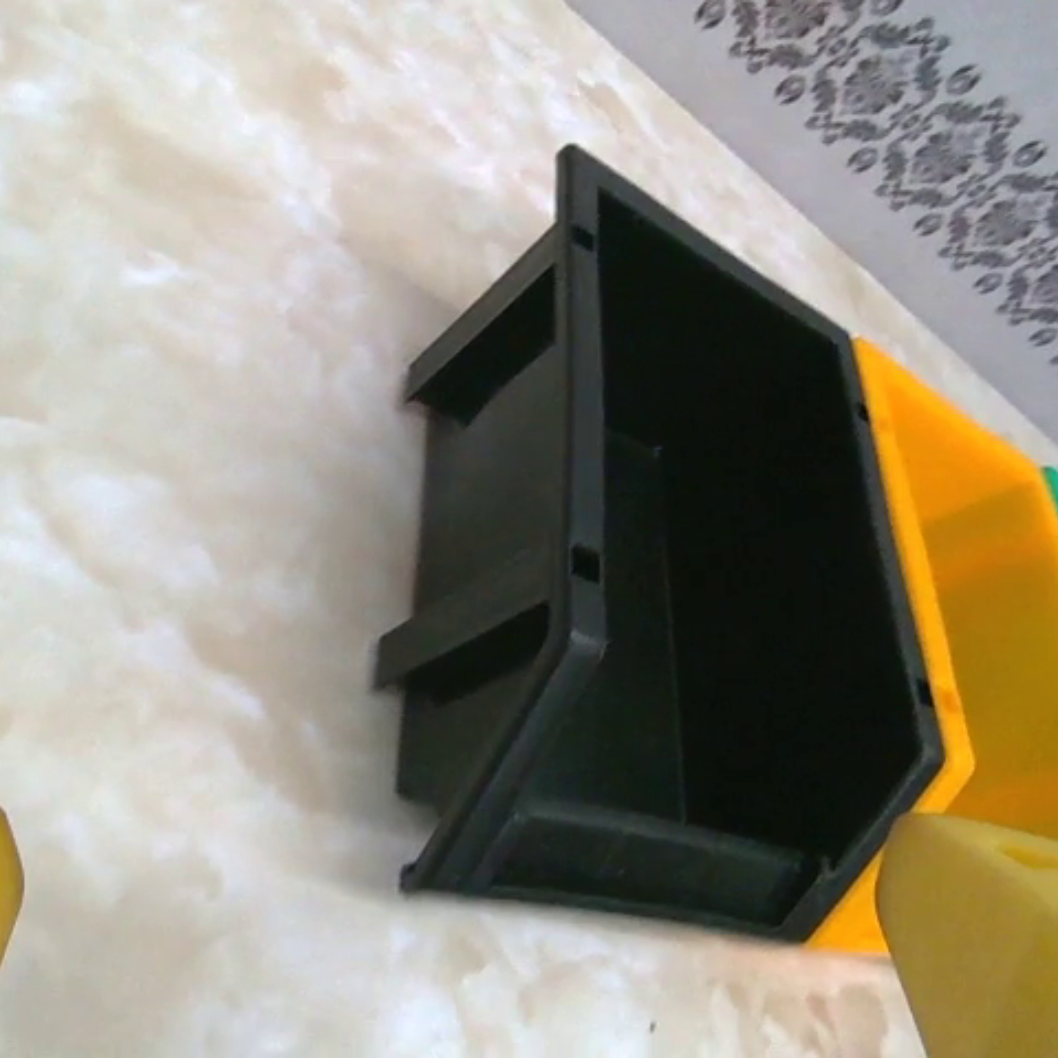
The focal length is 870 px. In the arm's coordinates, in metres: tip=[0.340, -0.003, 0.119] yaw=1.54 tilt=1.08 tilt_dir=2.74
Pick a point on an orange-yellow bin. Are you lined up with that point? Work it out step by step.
Orange-yellow bin: pixel (1008, 633)
Where the gripper would land, going straight down: (140, 924)
Offset right in the image ≈ 0.280 m
Offset up in the image ≈ 0.110 m
Image right, in the arm's axes = (cos(yaw), sin(yaw)) = (cos(1.54), sin(1.54)) = (0.031, 1.000)
Image up, in the arm's axes = (-sin(yaw), cos(yaw)) = (-1.000, 0.031)
Move = offset right × image right + offset up × image up = 0.280 × (0.031, 1.000) + 0.110 × (-1.000, 0.031) = (-0.101, 0.283) m
New position = tip + move = (0.340, -0.003) + (-0.101, 0.283) = (0.239, 0.280) m
Distance to move = √((-0.101)² + 0.283²) = 0.300 m
Lined up (within 0.02 m)? 0.300 ≥ 0.02, so no
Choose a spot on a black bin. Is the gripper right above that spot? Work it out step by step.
Black bin: pixel (655, 662)
Where the gripper would land, going straight down: (140, 924)
Offset right in the image ≈ 0.148 m
Offset up in the image ≈ 0.086 m
Image right, in the arm's axes = (cos(yaw), sin(yaw)) = (cos(1.54), sin(1.54)) = (0.031, 1.000)
Image up, in the arm's axes = (-sin(yaw), cos(yaw)) = (-1.000, 0.031)
Move = offset right × image right + offset up × image up = 0.148 × (0.031, 1.000) + 0.086 × (-1.000, 0.031) = (-0.081, 0.151) m
New position = tip + move = (0.340, -0.003) + (-0.081, 0.151) = (0.259, 0.148) m
Distance to move = √((-0.081)² + 0.151²) = 0.171 m
Lined up (within 0.02 m)? 0.171 ≥ 0.02, so no
